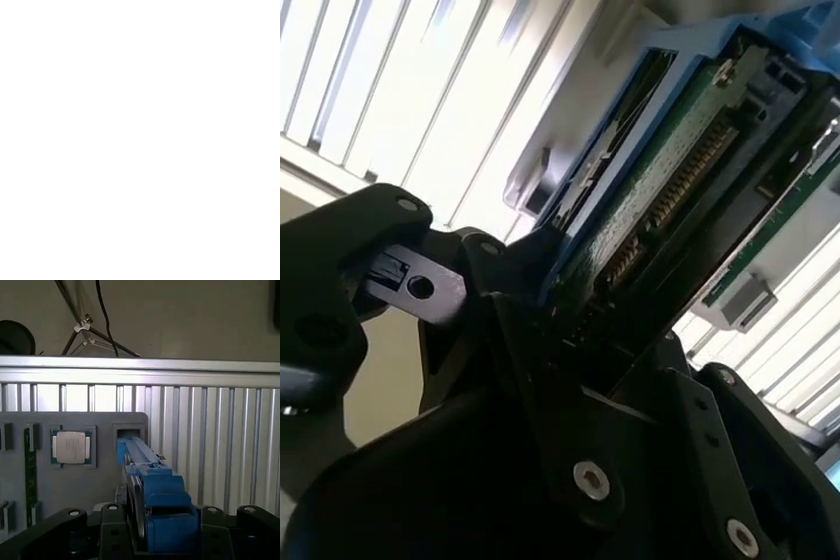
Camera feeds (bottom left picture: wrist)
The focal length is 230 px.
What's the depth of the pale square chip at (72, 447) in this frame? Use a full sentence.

The camera sees the pale square chip at (72, 447) at a depth of 0.29 meters.

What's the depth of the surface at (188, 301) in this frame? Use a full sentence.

The camera sees the surface at (188, 301) at a depth of 1.15 meters.

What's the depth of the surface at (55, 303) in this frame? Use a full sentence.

The camera sees the surface at (55, 303) at a depth of 1.09 meters.

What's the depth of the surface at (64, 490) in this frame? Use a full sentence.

The camera sees the surface at (64, 490) at a depth of 0.31 meters.

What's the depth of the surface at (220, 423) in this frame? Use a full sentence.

The camera sees the surface at (220, 423) at a depth of 0.34 meters.

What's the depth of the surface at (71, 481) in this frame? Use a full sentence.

The camera sees the surface at (71, 481) at a depth of 0.31 meters.

